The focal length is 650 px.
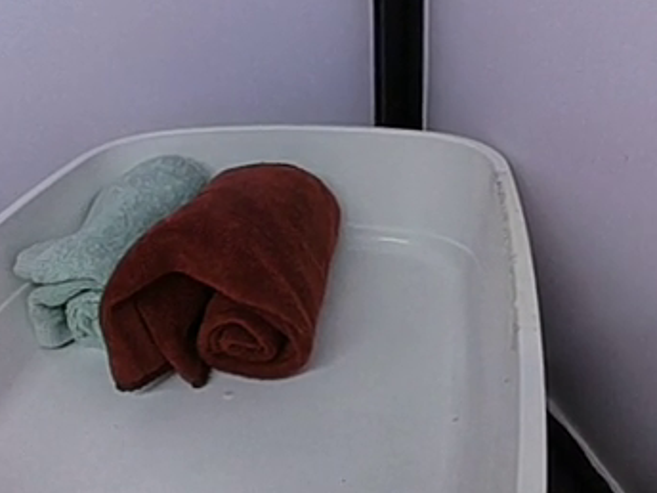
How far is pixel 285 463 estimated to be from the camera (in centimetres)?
27.8

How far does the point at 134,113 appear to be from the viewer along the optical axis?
1.500 feet

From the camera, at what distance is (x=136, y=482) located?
10.67 inches

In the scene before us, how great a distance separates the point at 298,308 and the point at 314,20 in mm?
244

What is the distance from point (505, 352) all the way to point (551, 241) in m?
0.116

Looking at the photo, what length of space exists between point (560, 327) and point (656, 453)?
9.2 cm

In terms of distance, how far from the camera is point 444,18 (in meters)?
0.418

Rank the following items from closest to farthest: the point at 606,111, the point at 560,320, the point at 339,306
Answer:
the point at 606,111
the point at 560,320
the point at 339,306

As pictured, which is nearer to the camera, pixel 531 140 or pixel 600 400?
pixel 600 400

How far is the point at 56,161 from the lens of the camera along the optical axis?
1.493 feet

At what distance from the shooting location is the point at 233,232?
0.316 metres

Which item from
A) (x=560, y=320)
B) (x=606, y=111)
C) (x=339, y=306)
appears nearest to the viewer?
(x=606, y=111)

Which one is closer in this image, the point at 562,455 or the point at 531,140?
the point at 562,455

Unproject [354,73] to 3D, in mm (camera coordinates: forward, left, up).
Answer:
(489, -19, 132)

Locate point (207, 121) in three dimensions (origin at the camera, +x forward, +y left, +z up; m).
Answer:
(0.475, 0.091, 0.092)

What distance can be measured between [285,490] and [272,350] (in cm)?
7.3

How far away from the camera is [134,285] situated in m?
0.295

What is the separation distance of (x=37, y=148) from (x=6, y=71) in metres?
0.061

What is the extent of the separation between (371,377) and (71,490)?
0.156 m

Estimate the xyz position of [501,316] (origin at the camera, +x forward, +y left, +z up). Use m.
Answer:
(0.264, -0.071, -0.029)

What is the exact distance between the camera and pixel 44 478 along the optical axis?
10.72 inches

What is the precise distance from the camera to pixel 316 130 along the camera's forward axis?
0.427 metres

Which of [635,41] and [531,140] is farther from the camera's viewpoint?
[531,140]
